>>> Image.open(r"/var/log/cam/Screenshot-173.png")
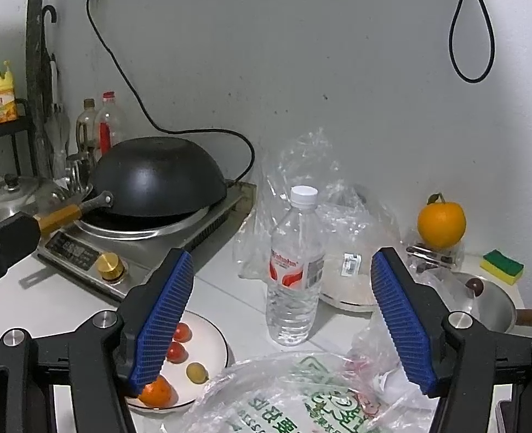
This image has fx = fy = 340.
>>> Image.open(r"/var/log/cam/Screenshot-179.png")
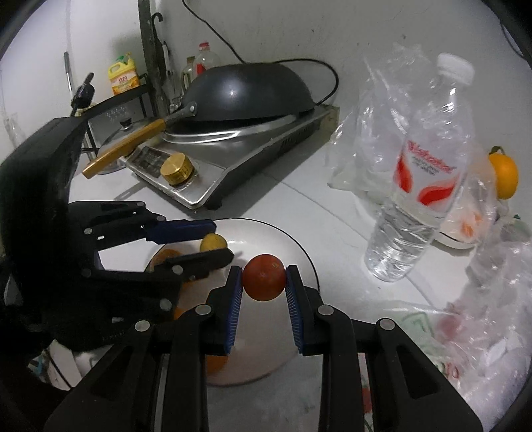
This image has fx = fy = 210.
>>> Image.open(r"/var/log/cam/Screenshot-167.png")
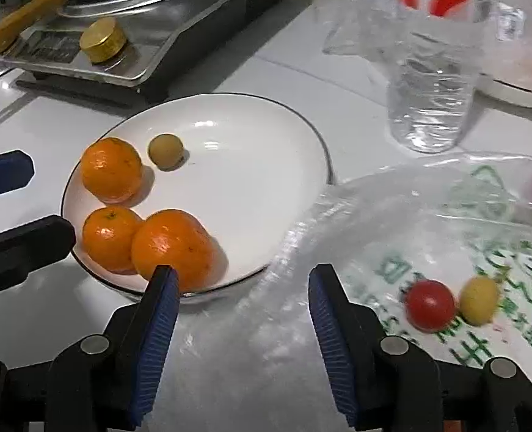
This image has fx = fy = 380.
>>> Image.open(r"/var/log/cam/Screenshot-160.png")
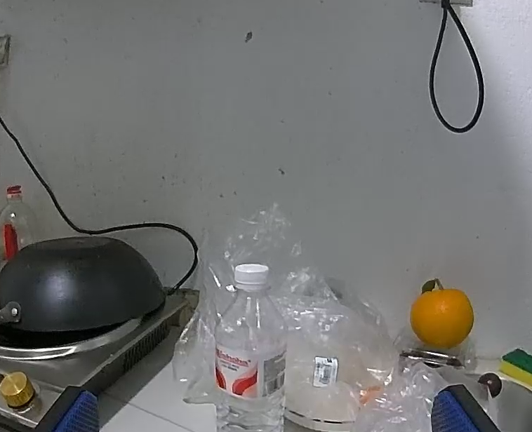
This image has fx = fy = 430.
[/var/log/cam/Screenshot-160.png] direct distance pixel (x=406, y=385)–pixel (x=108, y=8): 85.1cm
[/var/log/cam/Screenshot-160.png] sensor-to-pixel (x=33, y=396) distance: 40.6cm
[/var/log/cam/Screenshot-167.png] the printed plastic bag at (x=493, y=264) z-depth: 20.2cm
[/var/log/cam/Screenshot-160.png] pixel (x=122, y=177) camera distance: 81.2cm
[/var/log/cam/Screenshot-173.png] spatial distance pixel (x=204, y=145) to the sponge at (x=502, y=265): 73.9cm
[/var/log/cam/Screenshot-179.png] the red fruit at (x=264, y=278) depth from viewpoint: 10.7cm
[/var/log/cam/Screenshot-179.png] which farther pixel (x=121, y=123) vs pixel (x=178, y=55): pixel (x=178, y=55)
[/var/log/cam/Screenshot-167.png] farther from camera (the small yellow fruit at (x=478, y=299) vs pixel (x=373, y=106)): pixel (x=373, y=106)
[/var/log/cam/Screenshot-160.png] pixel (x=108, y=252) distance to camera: 63.9cm
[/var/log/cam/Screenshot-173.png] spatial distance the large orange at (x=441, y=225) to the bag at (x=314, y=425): 40.1cm
